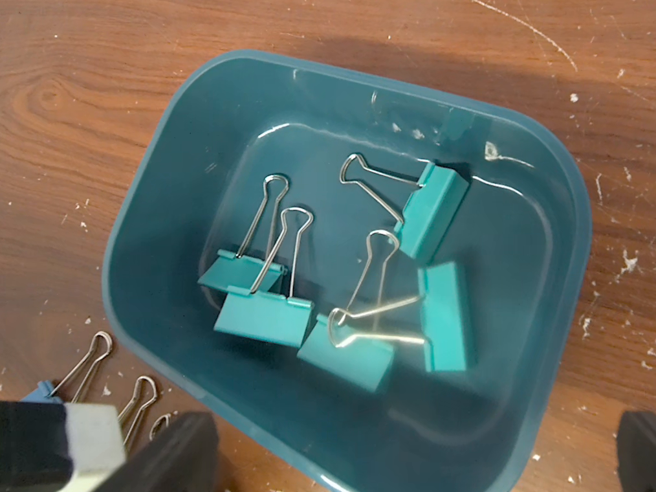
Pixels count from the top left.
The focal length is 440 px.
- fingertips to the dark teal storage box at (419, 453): Right by 0.010 meters; down by 0.122 meters; forward by 0.080 meters
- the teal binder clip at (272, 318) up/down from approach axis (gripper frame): Down by 0.091 meters
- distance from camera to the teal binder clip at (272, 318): 0.258 meters
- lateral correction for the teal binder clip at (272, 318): Left
